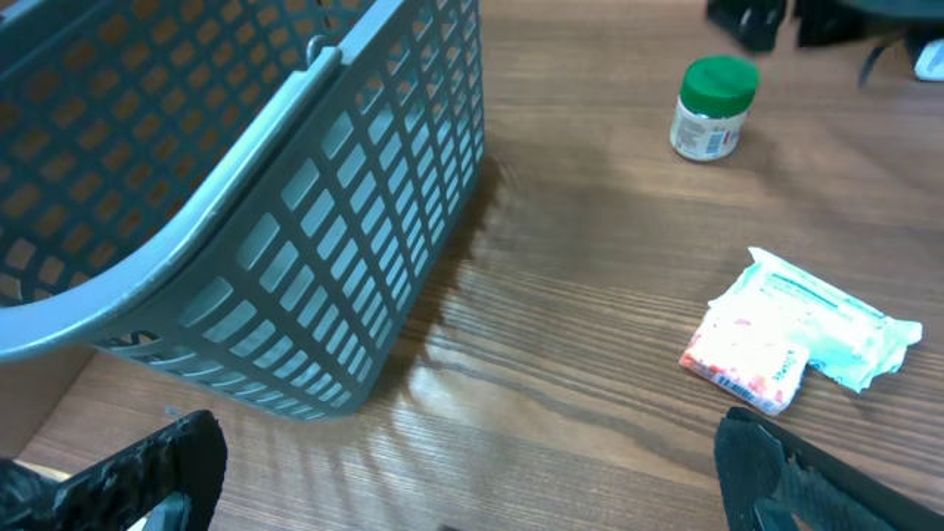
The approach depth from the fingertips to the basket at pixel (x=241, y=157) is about 4.3 inches.
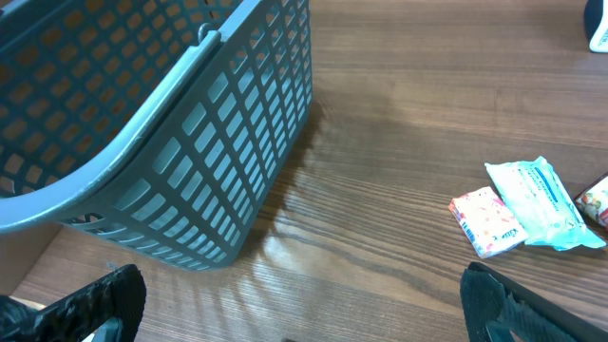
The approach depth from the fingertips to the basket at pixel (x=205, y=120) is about 6.7 inches.
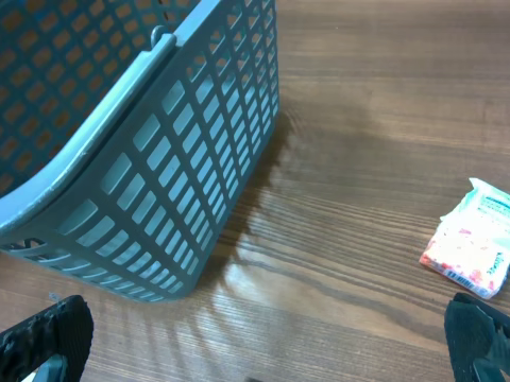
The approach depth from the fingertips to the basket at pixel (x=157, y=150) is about 6.7 inches.
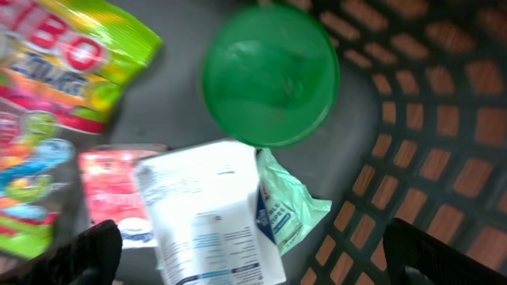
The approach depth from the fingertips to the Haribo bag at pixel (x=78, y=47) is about 3.6 inches.
